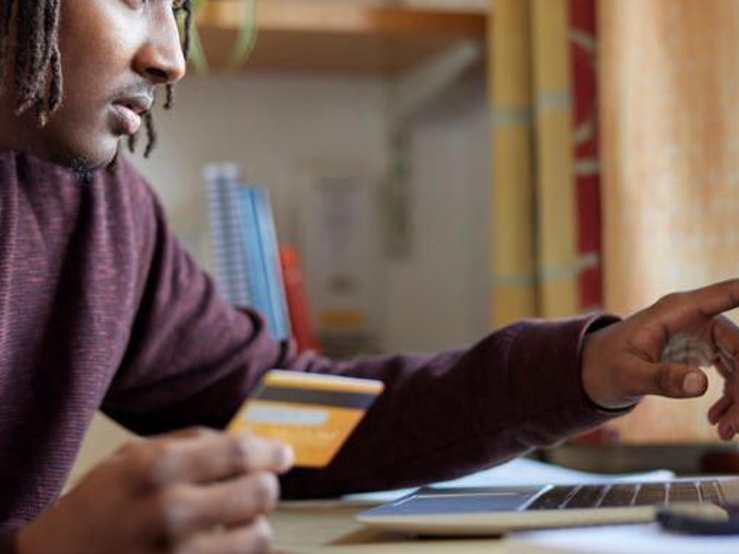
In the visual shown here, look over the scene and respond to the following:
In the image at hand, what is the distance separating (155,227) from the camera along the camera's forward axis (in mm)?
1290

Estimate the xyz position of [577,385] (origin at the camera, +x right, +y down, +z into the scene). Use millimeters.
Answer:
(155, 81, 1069)

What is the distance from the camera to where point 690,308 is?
1.02 meters

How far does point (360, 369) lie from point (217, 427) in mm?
143

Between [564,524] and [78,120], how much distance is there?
50 centimetres

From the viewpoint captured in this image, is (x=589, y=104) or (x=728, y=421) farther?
(x=589, y=104)

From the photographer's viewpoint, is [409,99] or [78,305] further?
[409,99]

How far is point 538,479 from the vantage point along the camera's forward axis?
1300mm

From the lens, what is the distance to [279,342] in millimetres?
1316

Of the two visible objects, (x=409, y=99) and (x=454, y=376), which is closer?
(x=454, y=376)

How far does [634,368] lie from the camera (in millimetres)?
1028

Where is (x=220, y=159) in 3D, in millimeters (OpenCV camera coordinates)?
(-217, -171, 2075)

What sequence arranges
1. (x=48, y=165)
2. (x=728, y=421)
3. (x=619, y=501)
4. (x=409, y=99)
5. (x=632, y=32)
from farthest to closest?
1. (x=409, y=99)
2. (x=632, y=32)
3. (x=48, y=165)
4. (x=728, y=421)
5. (x=619, y=501)

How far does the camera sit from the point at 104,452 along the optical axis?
1.78 metres

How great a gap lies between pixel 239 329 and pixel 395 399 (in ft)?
0.60

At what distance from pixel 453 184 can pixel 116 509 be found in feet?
4.84

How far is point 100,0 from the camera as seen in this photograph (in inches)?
41.8

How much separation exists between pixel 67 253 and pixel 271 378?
48cm

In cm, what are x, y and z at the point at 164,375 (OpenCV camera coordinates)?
(-18, 9, 126)

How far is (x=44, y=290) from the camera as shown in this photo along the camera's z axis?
1173 millimetres

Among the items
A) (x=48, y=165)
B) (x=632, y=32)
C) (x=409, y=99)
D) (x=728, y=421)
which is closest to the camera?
(x=728, y=421)

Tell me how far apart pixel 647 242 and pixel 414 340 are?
2.45 ft

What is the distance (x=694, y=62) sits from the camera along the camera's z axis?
1.46 metres
